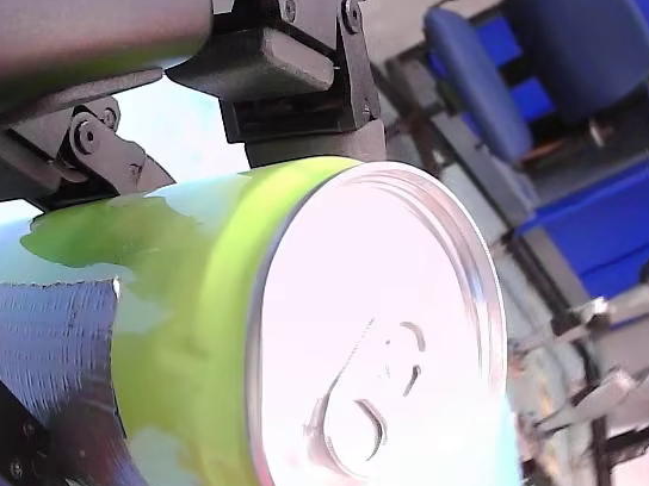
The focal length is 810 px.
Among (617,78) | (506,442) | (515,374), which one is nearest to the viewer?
(506,442)

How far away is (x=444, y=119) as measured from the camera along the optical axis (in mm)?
2595

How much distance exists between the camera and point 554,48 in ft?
6.900

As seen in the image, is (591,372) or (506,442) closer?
(506,442)

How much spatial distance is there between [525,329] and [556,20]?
41.09 inches

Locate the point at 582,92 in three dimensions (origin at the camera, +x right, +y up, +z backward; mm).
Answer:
(733, 433, -2117)

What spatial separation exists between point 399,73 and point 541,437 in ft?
3.757

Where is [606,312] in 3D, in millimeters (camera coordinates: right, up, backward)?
(816, -191, -2173)

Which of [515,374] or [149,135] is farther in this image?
[515,374]

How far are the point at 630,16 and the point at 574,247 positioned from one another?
3.873 feet

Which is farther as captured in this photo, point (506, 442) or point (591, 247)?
point (591, 247)

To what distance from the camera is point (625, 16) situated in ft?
6.641

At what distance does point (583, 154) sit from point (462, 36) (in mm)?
1061

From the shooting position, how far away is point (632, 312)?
2.146 m

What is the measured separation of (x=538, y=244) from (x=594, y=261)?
0.300m

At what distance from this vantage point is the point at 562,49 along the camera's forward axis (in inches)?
82.32

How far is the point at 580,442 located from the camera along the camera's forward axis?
104.54 inches

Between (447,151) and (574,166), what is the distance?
64.1 centimetres

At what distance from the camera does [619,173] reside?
8.920 ft

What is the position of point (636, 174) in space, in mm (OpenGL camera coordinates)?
(1072, 246, -2537)

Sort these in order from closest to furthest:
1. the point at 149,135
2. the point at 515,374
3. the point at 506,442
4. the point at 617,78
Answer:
the point at 149,135 → the point at 506,442 → the point at 617,78 → the point at 515,374

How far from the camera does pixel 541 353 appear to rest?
2.741 metres

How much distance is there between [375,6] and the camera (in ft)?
7.654
